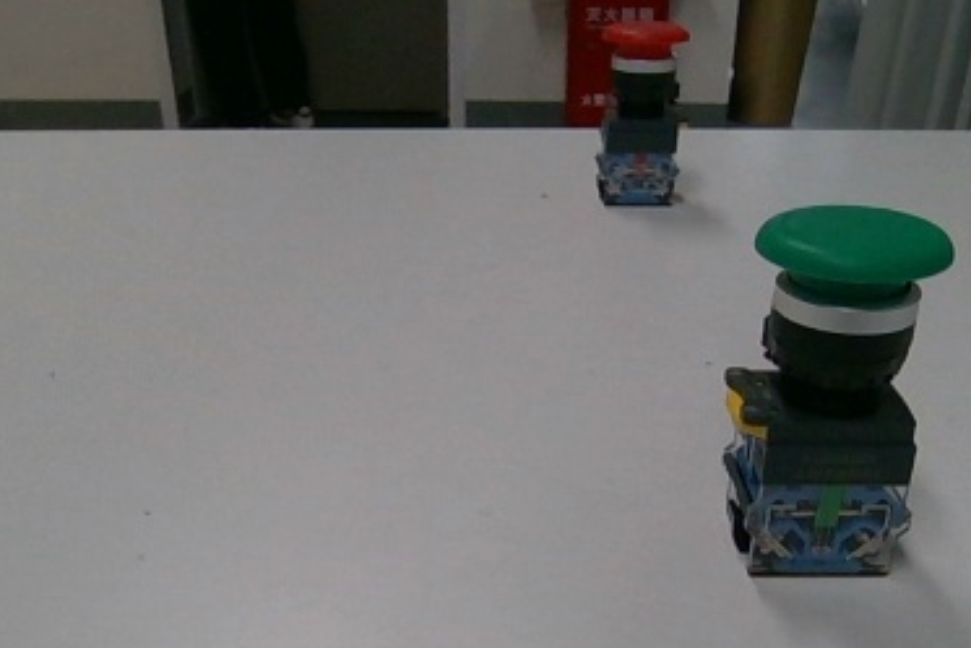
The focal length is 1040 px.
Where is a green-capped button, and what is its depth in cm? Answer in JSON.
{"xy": [842, 248], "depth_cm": 20.2}
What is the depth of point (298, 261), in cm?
42.5
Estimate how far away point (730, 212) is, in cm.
48.1
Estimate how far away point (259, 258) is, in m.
0.43
